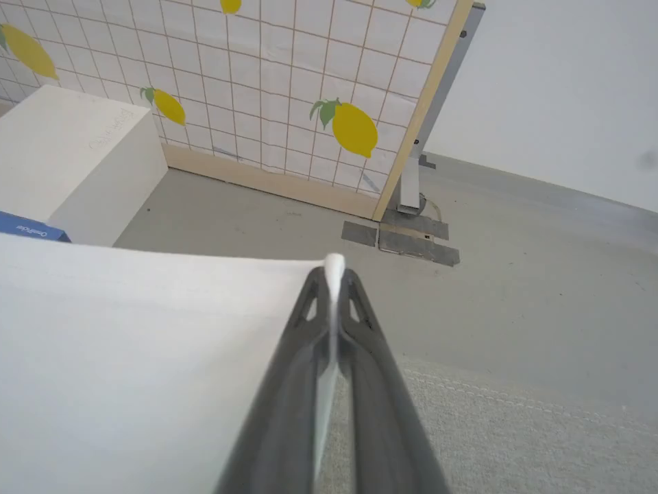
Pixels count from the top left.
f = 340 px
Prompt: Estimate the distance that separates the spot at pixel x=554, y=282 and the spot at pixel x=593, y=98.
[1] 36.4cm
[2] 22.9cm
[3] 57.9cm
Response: 1

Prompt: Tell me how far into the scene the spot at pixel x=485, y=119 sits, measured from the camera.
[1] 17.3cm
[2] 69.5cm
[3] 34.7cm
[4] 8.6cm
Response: 2

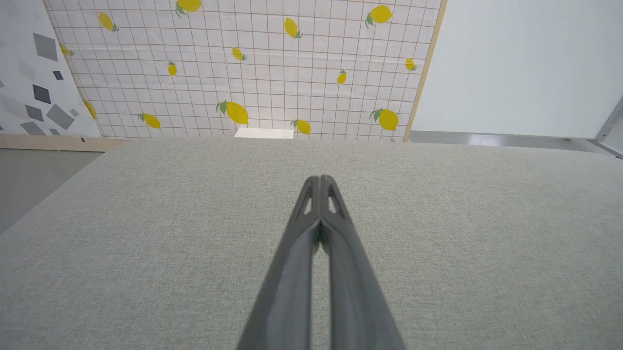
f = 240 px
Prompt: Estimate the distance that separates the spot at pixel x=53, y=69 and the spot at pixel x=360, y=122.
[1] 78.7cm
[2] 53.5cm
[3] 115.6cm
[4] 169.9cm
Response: 3

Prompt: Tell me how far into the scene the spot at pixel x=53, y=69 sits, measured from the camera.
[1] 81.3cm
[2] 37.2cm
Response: 1

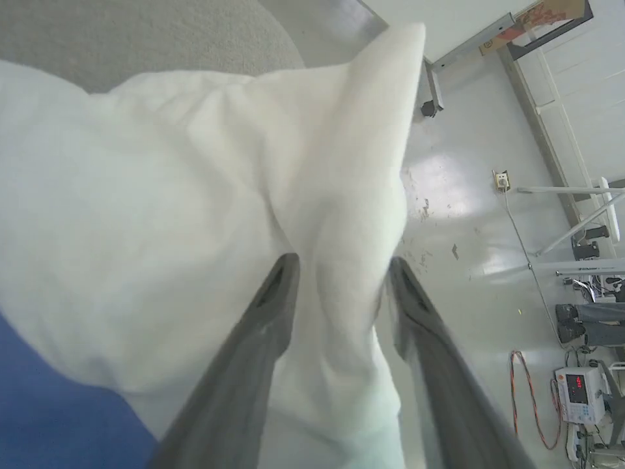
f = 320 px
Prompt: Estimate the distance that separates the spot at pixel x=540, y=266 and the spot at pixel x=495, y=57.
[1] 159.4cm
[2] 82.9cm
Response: 1

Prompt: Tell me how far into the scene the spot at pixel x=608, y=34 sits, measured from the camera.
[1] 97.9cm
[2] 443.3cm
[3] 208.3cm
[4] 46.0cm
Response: 3

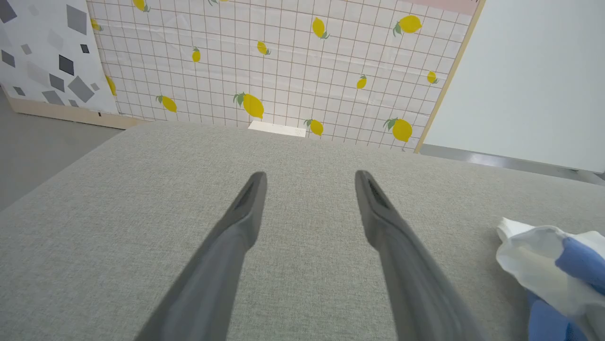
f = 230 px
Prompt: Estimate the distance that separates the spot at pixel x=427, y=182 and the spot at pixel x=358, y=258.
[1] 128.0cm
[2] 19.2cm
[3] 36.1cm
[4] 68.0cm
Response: 2

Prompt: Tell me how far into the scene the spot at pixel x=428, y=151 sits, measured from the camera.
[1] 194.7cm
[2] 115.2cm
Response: 2

